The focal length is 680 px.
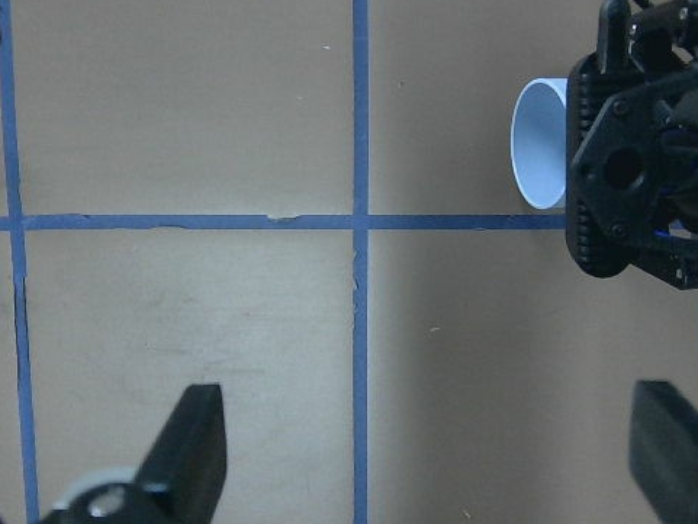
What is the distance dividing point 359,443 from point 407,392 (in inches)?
1.99

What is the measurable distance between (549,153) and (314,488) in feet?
0.937

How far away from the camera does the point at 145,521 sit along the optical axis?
0.321 ft

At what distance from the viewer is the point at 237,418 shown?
1.613 feet

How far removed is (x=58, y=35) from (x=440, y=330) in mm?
327

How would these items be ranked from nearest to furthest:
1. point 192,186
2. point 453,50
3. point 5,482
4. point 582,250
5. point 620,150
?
point 620,150 → point 582,250 → point 453,50 → point 192,186 → point 5,482

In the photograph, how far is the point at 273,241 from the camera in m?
0.469

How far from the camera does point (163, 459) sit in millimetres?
115

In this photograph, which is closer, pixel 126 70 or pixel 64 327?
pixel 126 70

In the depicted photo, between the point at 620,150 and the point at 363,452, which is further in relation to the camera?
the point at 363,452

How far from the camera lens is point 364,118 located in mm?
451

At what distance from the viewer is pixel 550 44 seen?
17.03 inches

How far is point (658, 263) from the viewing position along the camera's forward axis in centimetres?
27.3

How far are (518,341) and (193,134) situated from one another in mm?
263

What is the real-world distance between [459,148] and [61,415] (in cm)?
34.1

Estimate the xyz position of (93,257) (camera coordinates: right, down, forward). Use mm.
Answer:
(-178, -3, 482)

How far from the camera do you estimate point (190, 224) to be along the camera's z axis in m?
0.472

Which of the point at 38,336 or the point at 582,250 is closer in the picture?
the point at 582,250

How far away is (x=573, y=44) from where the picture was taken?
0.431 meters

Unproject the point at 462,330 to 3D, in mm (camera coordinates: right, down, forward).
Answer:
(78, 47, 467)

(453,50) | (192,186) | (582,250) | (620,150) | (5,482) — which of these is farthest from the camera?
(5,482)

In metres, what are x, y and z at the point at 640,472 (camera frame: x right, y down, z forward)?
(0.060, 0.043, 0.139)

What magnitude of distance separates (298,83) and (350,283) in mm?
140
